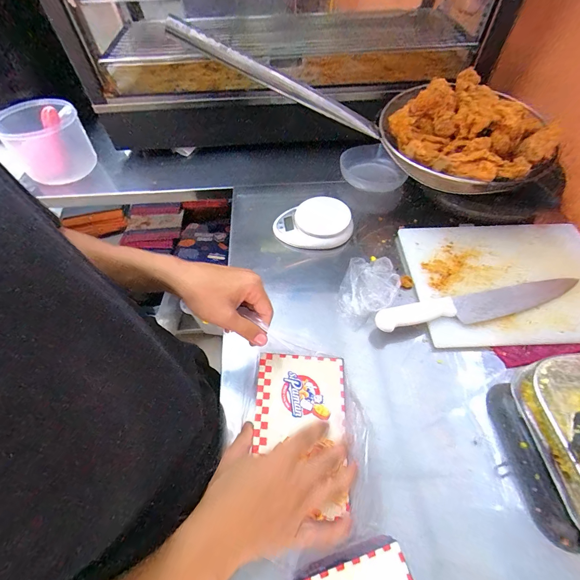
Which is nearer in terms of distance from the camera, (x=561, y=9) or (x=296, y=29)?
(x=561, y=9)

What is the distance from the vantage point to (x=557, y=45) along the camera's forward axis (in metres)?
0.608

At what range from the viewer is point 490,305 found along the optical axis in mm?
513

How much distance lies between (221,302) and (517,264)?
0.526 m

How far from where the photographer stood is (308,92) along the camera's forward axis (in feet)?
1.757

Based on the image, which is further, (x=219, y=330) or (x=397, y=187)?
(x=397, y=187)

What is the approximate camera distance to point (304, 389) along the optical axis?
0.397 m

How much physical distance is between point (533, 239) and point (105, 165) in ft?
3.273

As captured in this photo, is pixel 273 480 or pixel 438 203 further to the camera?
pixel 438 203

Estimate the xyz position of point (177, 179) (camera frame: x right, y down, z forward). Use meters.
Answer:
(-0.304, -0.300, 0.862)

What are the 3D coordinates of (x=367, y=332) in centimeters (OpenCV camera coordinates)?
(13.0, 7.1, 53.7)

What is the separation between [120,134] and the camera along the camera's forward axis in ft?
2.613

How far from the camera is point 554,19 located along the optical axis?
1.755ft

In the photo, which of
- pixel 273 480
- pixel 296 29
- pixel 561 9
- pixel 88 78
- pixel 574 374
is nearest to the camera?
pixel 273 480

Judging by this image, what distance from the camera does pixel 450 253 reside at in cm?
58.1

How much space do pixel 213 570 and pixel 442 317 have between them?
0.431 meters

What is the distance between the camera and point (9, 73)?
0.768m

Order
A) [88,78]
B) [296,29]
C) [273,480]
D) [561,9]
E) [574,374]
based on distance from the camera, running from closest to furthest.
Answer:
[273,480]
[574,374]
[561,9]
[88,78]
[296,29]

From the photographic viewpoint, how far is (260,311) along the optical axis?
0.375 metres

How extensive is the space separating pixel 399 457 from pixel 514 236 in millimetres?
465

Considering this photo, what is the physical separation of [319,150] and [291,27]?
1.074 feet

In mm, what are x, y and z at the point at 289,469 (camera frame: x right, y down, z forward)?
(-1, 175, 311)

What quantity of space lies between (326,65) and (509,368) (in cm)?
76.9
